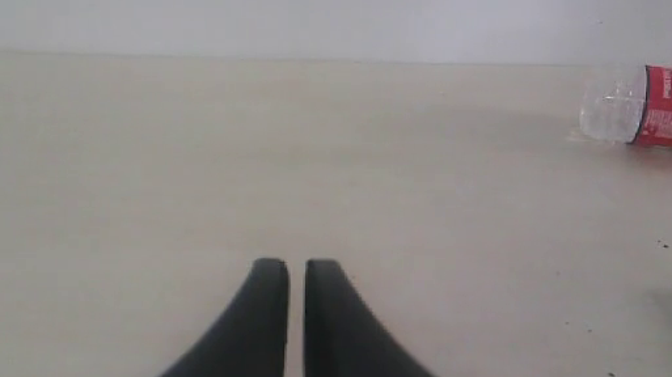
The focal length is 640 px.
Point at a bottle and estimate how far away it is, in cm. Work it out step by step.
Location: (647, 106)
Endpoints: (653, 144), (658, 67)
Size in the image = √((658 - 653)² + (144 - 67)²) = 77 px
Physical size ≈ 5.9 cm
Depth = focal length × physical size / size in the image = 640 × 5.9 / 77 = 49.0 cm
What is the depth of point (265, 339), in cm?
8.4
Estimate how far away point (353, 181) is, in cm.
48.5
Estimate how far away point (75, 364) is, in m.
0.339
